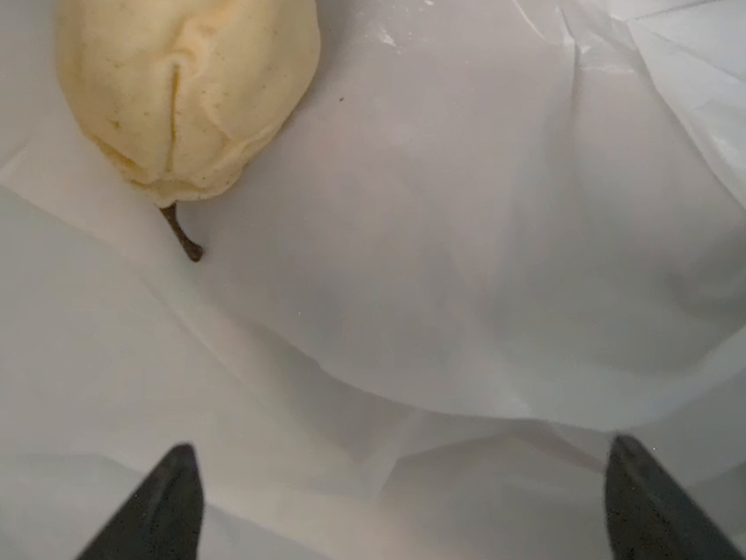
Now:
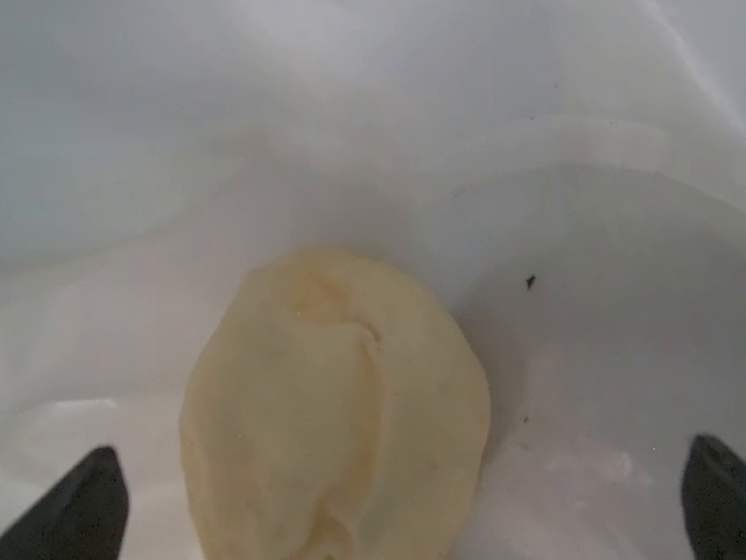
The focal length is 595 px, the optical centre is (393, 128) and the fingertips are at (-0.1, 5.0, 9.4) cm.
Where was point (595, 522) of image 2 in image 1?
[373, 168]
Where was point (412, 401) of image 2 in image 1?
out of view
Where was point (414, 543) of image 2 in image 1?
[246, 99]
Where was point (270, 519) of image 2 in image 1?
[140, 18]
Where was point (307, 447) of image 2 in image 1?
out of view
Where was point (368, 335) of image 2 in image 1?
out of view
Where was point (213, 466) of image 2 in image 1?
out of view
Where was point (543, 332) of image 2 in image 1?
[376, 17]
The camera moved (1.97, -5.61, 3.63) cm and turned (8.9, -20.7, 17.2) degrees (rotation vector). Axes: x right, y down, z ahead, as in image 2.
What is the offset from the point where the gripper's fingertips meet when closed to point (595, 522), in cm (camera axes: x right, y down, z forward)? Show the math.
Same point in image 1: (373, 168)
Lens distortion: small, but non-square pixels can throw off triangulation
Depth ≈ 13.9 cm
Right of the camera ≈ 4.7 cm
Down from the camera ≈ 8.6 cm
Offset = (right, down, depth) − fingertips = (4.7, 8.6, 13.9) − (-0.1, 5.0, 9.4) = (4.8, 3.6, 4.5) cm
Is that point where the fingertips would close? no
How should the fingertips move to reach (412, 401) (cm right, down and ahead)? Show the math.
Same point in image 1: out of view, so can't triangulate
Depth ≈ 12.8 cm
Right of the camera ≈ 0.4 cm
Down from the camera ≈ 5.5 cm
Offset = (right, down, depth) − fingertips = (0.4, 5.5, 12.8) − (-0.1, 5.0, 9.4) = (0.5, 0.5, 3.4) cm
Is that point where the fingertips would close? no
